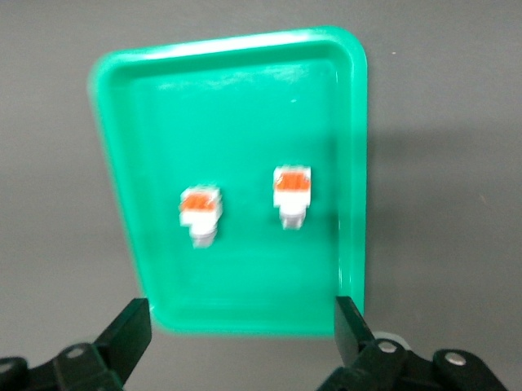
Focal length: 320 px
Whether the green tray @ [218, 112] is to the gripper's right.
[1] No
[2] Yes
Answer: [1] No
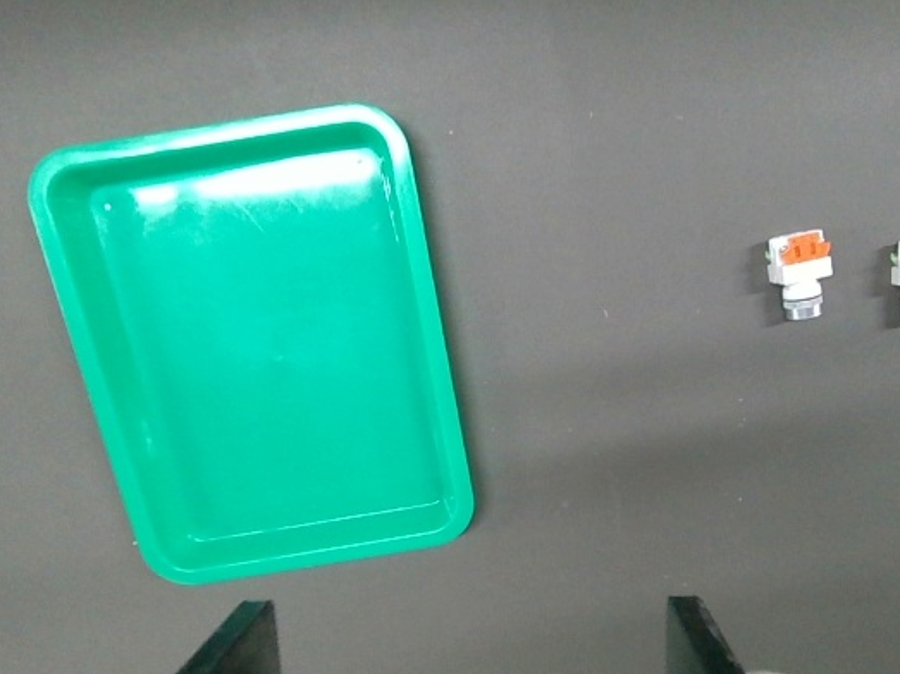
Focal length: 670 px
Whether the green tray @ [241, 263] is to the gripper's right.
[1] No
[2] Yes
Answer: [1] No
